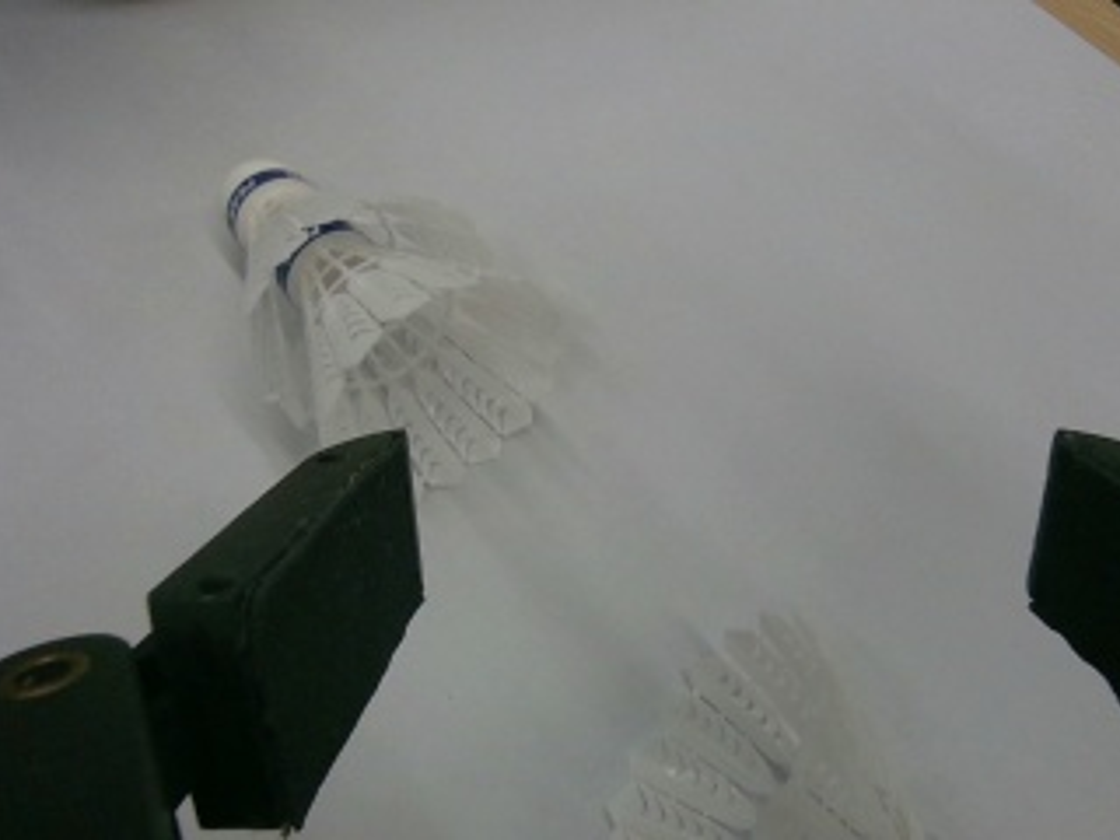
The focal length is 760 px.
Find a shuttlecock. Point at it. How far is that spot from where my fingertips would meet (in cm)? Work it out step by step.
Where the fingertips would meet: at (716, 463), depth ≈ 11.2 cm
Shuttlecock: at (362, 264), depth ≈ 17.7 cm
Forward = object depth − fingertip depth = 17.7 − 11.2 = 6.5 cm
Right of the fingertips ≈ -7.7 cm
Down from the fingertips ≈ -4.3 cm
Straight-line distance = √(forward² + right² + down²) = √(6.5² + (-7.7)² + (-4.3)²) = 11.0 cm
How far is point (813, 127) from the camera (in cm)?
29.4
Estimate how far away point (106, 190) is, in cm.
22.2
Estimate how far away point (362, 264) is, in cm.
17.7
